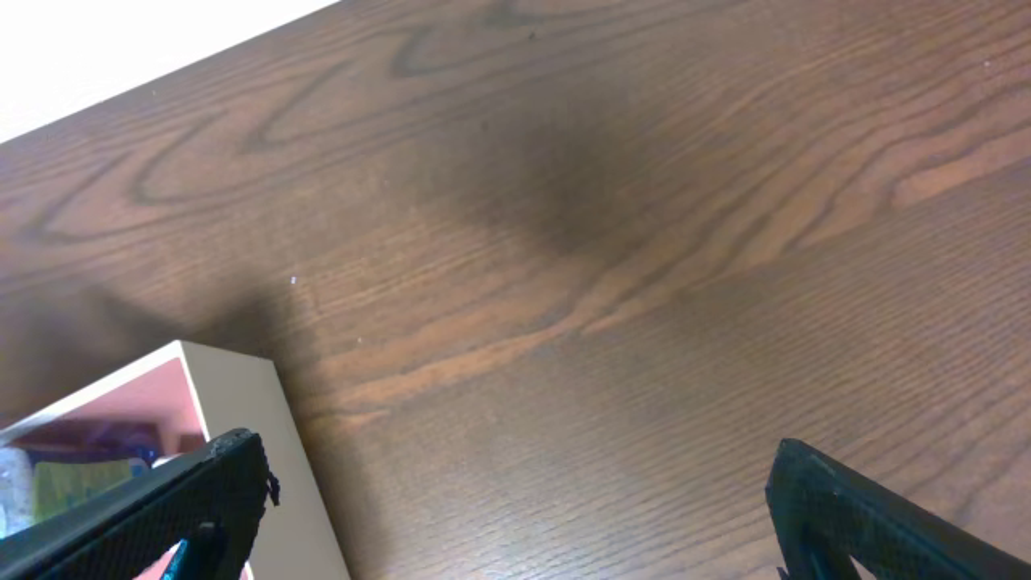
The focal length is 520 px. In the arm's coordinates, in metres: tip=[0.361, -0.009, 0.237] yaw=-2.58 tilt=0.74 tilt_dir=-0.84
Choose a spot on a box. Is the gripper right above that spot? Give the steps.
Box: at (198, 389)
Where the gripper would land: (570, 458)
Error right in the image ≈ -0.193 m
Error up in the image ≈ 0.034 m
Image right, in the arm's axes = (cos(yaw), sin(yaw)) = (cos(-2.58), sin(-2.58)) = (-0.846, -0.533)
Image up, in the arm's axes = (-sin(yaw), cos(yaw)) = (0.533, -0.846)
Move = error right × image right + error up × image up = -0.193 × (-0.846, -0.533) + 0.034 × (0.533, -0.846) = (0.181, 0.074) m
Target = tip + move = (0.361, -0.009) + (0.181, 0.074) = (0.542, 0.065) m
Length of the move = √(0.181² + 0.074²) = 0.196 m
Lined up (within 0.02 m)? 0.196 ≥ 0.02, so no
